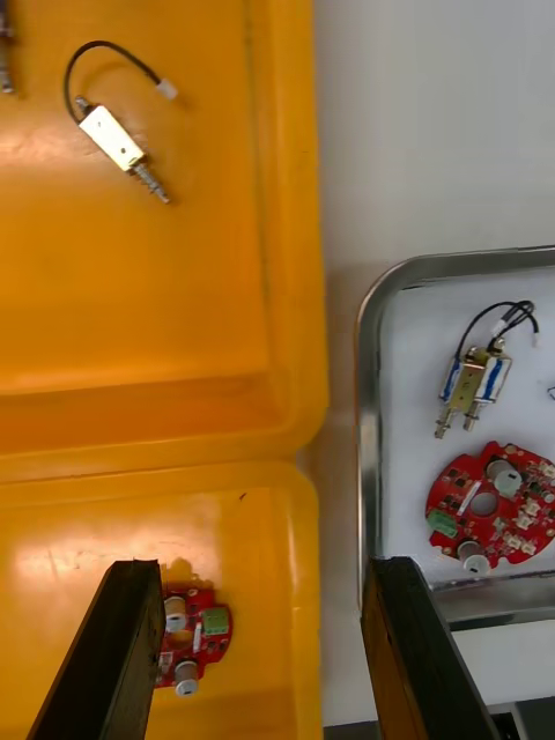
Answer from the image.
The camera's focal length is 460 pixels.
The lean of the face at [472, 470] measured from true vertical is 79 degrees.
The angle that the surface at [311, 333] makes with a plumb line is 89 degrees.
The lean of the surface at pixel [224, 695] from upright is 89 degrees.
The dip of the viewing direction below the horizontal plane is 71 degrees.
